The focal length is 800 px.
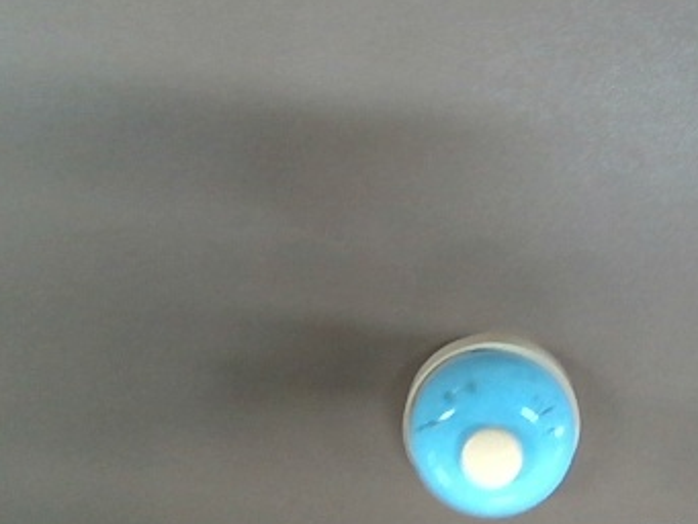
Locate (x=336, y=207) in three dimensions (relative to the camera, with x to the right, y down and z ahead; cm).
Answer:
(-0.4, -2.0, 29.1)

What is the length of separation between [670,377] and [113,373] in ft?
0.687

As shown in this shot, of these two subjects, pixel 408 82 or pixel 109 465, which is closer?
pixel 408 82

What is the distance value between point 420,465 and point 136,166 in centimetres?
14.8

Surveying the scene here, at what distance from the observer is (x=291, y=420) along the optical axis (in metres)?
0.307

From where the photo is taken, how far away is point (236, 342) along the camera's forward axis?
306 millimetres

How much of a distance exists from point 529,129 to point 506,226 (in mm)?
35

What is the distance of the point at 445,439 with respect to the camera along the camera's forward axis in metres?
0.262

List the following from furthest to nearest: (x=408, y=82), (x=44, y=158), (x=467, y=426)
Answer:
1. (x=44, y=158)
2. (x=408, y=82)
3. (x=467, y=426)

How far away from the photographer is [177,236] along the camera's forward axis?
30.3 cm

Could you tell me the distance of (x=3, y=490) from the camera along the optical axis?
1.085ft

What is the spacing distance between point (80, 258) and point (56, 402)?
0.188 feet

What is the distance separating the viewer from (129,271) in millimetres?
308

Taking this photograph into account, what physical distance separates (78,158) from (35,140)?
1.7cm

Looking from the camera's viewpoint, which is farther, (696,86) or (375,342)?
(375,342)

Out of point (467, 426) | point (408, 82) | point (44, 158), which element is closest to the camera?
point (467, 426)

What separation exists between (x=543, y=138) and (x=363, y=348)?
0.102 metres

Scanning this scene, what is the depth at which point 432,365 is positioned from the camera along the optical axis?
0.283m

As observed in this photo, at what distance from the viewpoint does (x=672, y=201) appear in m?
0.270

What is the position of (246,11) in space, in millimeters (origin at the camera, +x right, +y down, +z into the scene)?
(-35, -88, 285)

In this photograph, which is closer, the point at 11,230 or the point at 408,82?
the point at 408,82

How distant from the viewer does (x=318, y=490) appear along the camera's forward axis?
1.016 feet

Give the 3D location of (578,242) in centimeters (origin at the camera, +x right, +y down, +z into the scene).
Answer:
(8.3, -0.7, 27.8)
